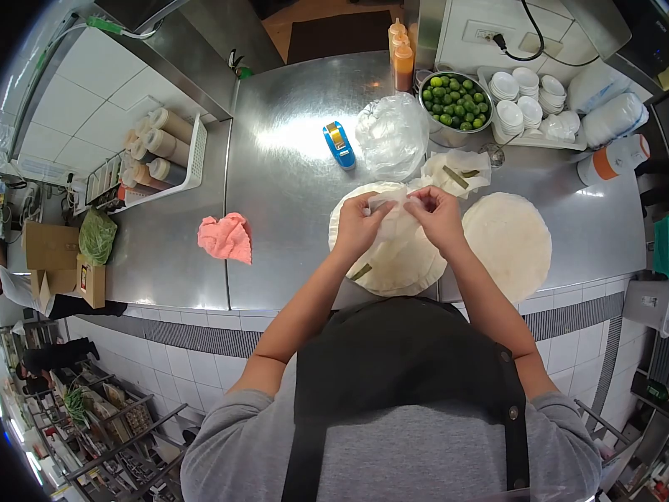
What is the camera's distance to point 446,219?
1.259 ft

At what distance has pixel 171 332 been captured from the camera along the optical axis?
181.8cm

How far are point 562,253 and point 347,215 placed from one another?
594 mm

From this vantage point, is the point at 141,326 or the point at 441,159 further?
the point at 141,326

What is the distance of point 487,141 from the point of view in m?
0.551

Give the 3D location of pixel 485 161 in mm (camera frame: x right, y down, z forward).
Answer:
(366, -223, 528)

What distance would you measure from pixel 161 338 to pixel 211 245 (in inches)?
75.34

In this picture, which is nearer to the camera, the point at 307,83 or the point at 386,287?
the point at 386,287

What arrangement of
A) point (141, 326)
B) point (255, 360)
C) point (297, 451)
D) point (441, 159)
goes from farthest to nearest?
1. point (141, 326)
2. point (441, 159)
3. point (255, 360)
4. point (297, 451)

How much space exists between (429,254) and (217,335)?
1.719 metres

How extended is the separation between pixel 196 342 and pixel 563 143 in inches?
94.75

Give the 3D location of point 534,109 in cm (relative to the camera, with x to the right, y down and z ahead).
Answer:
(49.7, -36.8, 43.1)

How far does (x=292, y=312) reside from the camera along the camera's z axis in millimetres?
386

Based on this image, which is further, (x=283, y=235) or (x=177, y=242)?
(x=177, y=242)

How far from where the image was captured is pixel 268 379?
12.23 inches

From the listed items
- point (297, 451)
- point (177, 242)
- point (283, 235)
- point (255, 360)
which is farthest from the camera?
point (177, 242)

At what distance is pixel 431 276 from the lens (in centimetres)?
55.9

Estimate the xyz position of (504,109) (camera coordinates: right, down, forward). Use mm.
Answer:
(400, -347, 450)

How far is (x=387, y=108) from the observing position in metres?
0.573

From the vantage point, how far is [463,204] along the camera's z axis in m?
0.548

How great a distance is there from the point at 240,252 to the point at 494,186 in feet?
2.272

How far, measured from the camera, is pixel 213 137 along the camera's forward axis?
0.705 metres

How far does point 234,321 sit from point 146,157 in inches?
53.17
